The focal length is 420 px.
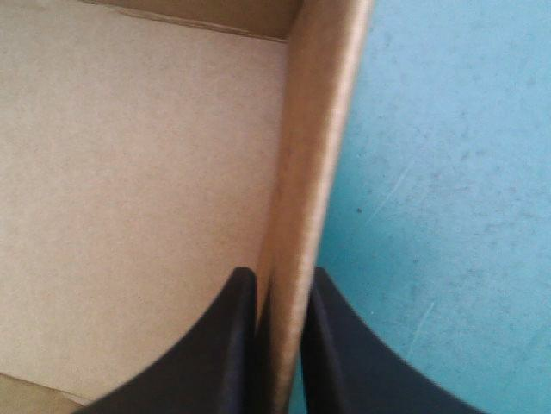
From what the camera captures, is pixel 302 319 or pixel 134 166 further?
pixel 134 166

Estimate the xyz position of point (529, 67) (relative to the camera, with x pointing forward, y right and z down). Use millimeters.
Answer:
(165, 98, -46)

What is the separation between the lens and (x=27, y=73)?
18.6cm

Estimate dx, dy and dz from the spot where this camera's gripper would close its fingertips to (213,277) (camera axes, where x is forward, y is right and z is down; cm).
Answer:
(6.1, -2.7, 0.7)

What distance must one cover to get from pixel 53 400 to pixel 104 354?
3.0 cm

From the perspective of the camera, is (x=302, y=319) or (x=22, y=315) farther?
(x=22, y=315)

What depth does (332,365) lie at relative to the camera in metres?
0.074

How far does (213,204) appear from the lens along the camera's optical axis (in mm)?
180

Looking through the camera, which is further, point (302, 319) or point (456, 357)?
point (456, 357)

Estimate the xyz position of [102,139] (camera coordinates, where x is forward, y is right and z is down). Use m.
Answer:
(0.184, -0.074, -0.020)

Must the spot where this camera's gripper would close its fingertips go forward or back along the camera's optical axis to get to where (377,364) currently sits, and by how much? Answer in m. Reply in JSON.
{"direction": "back", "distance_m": 0.048}

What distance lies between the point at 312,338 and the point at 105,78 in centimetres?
14.2

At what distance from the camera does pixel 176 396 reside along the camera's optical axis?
0.062m

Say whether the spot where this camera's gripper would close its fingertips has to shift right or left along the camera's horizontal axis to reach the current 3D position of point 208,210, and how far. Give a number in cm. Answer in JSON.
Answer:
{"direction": "left", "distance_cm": 2.9}

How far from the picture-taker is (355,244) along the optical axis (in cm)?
17.8

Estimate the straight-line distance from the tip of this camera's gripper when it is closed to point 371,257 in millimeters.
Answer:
68

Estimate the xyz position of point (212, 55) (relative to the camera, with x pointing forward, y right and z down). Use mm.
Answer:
(175, -25, -54)

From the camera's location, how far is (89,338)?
194 mm

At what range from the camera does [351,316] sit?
0.303 ft

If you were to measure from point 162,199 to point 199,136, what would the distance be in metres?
0.032

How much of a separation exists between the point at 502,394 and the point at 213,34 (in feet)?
0.616

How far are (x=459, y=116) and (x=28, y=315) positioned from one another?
0.679 ft

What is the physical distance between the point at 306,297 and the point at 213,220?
96mm

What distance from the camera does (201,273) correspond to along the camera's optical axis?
18.4 centimetres

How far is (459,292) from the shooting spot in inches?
6.84
